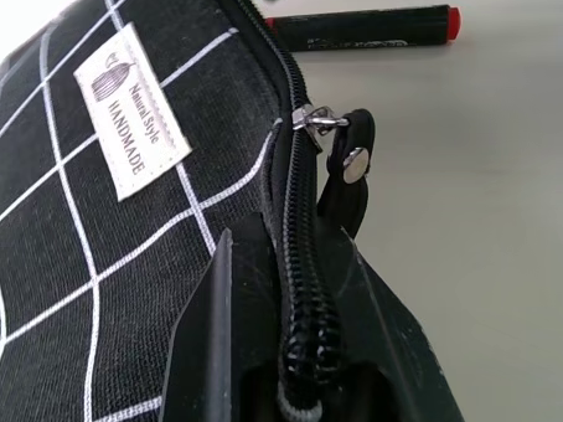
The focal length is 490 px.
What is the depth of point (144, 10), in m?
0.163
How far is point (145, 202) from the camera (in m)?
0.131
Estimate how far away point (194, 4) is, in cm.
14.8
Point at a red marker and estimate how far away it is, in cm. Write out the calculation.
Pixel: (362, 27)
Edge pixels: (363, 11), (365, 49)
Apparent size = √((365 − 363)² + (49 − 11)²) = 38 px
Real size ≈ 1.8 cm
Distance from the camera = focal length × real size / apparent size = 490 × 1.8 / 38 = 23.2 cm
